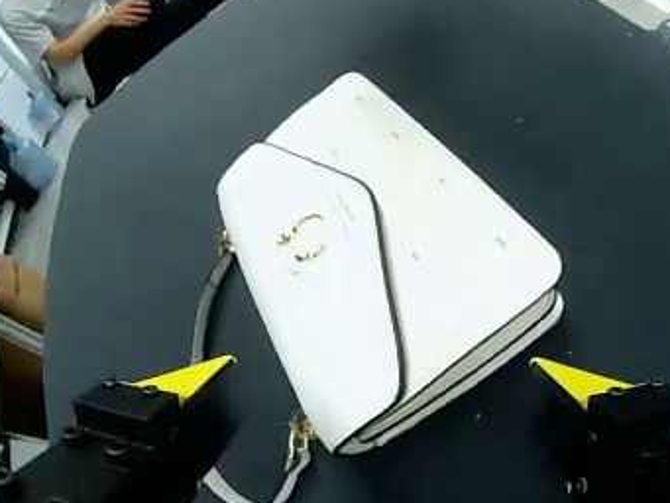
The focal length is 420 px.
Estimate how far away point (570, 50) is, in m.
0.294
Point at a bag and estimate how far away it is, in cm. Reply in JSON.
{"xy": [403, 256], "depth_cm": 18.5}
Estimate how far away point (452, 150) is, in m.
0.281
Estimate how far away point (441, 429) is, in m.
0.192
